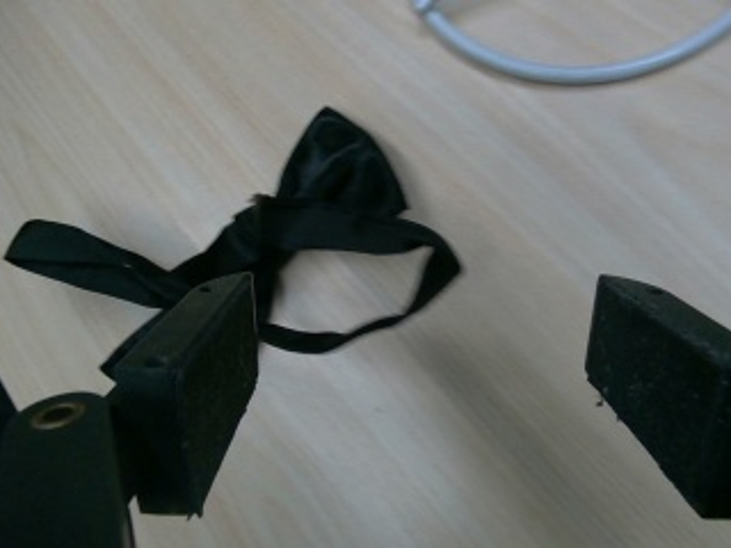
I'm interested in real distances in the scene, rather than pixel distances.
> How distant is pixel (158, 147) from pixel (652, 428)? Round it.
20 cm
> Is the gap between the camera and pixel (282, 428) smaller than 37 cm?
Yes
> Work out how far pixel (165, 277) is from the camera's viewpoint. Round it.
19 cm
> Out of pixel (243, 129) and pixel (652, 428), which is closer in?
Pixel (652, 428)
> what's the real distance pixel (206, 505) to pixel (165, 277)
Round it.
8 cm
